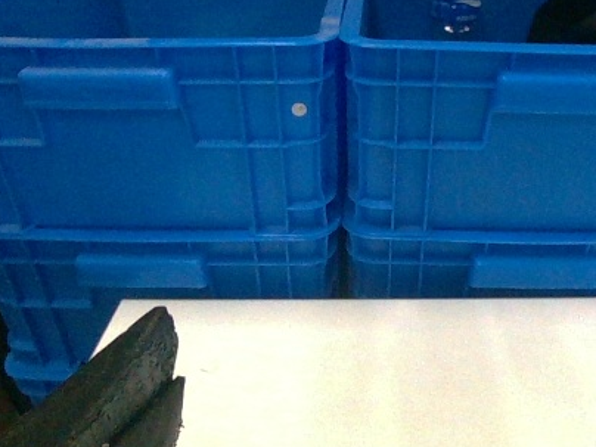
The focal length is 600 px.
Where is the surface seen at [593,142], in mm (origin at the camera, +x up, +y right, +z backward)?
(59, 215, -407)

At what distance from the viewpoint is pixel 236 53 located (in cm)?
39.2

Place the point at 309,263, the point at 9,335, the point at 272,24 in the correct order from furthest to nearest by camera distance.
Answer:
the point at 272,24 > the point at 9,335 > the point at 309,263

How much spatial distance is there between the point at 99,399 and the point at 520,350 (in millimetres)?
397

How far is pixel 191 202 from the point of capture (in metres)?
0.467

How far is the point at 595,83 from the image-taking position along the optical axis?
36.9 centimetres

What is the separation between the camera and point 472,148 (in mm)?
418

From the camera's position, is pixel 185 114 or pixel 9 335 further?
pixel 9 335

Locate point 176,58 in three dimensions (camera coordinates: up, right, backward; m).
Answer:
(0.109, -0.079, -0.399)

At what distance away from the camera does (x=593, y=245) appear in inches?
17.94

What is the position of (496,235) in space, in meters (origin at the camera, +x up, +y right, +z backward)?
(-0.010, 0.158, -0.460)

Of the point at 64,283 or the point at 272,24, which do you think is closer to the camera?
the point at 64,283

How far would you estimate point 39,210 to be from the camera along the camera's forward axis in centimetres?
48.7

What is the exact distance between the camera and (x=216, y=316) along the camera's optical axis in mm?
483

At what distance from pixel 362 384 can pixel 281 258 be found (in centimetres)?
12.6

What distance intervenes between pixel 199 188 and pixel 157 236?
0.184 feet

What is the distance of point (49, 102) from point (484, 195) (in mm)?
316

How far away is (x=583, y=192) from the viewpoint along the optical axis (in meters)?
0.433

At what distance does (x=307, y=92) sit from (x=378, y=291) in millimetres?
190

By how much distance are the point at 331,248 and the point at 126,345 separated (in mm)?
400

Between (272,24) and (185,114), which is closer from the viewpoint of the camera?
(185,114)

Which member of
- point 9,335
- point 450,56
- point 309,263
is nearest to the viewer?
point 450,56

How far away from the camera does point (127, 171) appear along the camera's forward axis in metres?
0.457
